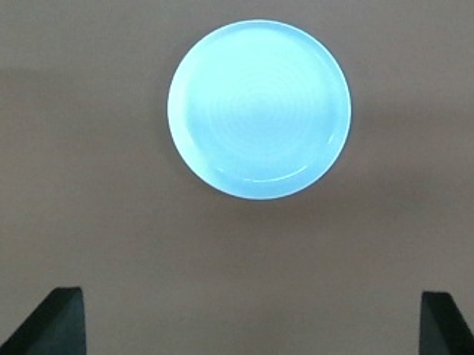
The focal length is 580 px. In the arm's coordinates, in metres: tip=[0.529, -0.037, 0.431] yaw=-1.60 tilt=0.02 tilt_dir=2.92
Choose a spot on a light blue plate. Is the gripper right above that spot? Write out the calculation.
Light blue plate: at (259, 101)
Going straight down, the gripper lands at: (282, 99)
Gap right in the image ~ -0.024 m
Gap up in the image ~ -0.002 m
Image right, in the arm's axes = (cos(yaw), sin(yaw)) = (cos(-1.60), sin(-1.60)) = (-0.029, -1.000)
Image up, in the arm's axes = (-sin(yaw), cos(yaw)) = (1.000, -0.029)
Move = gap right * image right + gap up * image up = -0.024 * (-0.029, -1.000) + (-0.002) * (1.000, -0.029) = (-0.001, 0.024) m
Goal = tip + move = (0.529, -0.037) + (-0.001, 0.024) = (0.528, -0.013) m
Length of the move = sqrt((-0.001)**2 + 0.024**2) = 0.024 m
Lined up (within 0.02 m)? 0.024 >= 0.02, so no
